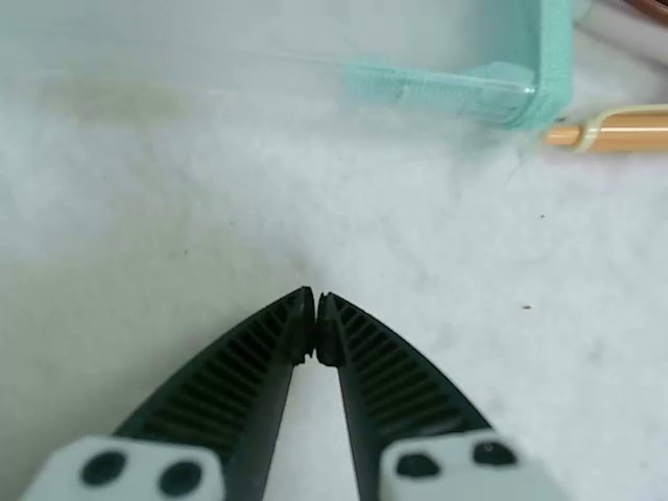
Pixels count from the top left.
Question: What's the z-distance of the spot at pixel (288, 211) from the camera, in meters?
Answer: 0.183 meters

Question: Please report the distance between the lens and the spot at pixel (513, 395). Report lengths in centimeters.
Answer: 18.4 centimeters

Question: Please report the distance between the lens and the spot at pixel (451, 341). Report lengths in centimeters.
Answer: 18.4 centimeters

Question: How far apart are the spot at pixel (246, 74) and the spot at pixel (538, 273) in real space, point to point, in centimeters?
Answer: 14.0 centimeters

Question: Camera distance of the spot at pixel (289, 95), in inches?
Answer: 7.4 inches

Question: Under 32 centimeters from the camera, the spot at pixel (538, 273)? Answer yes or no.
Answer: yes

